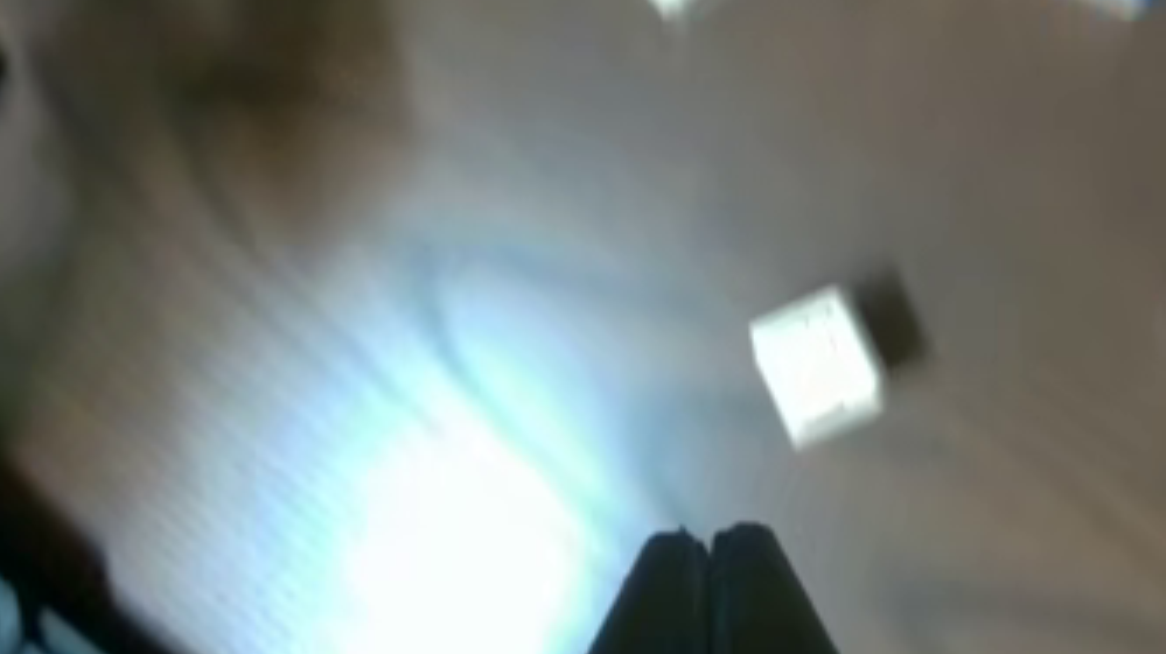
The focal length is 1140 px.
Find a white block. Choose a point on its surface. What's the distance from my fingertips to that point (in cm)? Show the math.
Where the fingertips would meet: pixel (690, 614), depth ≈ 9.5 cm
White block: pixel (810, 344), depth ≈ 32.8 cm
Forward = object depth - fingertip depth = 32.8 - 9.5 = 23.3 cm
Right of the fingertips ≈ 3.4 cm
Down from the fingertips ≈ 0.8 cm
Total distance = √(forward² + right² + down²) = √(23.3² + 3.4² + 0.8²) = 23.6 cm
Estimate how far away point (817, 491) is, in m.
0.352
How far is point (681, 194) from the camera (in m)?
0.368
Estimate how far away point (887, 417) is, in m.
0.350
